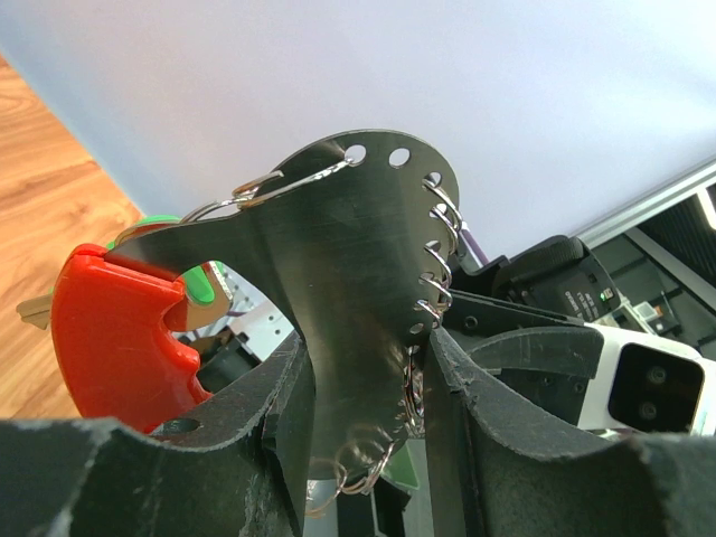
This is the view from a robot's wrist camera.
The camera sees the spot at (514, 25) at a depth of 0.70 metres.
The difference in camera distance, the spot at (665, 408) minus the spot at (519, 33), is -0.48 metres.
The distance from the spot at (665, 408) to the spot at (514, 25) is 0.64 metres.
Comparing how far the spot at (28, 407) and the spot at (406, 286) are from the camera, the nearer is the spot at (406, 286).
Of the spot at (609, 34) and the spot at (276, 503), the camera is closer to the spot at (276, 503).
